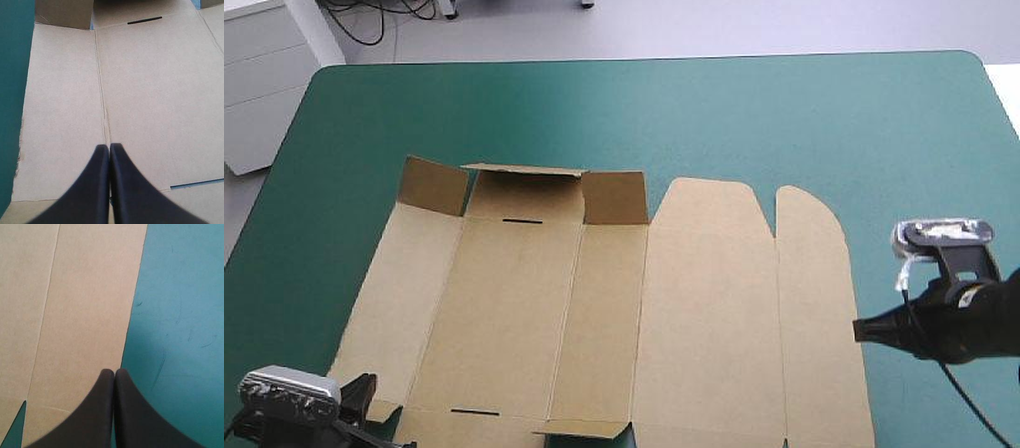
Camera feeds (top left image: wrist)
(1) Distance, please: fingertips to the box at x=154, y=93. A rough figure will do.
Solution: 19 centimeters
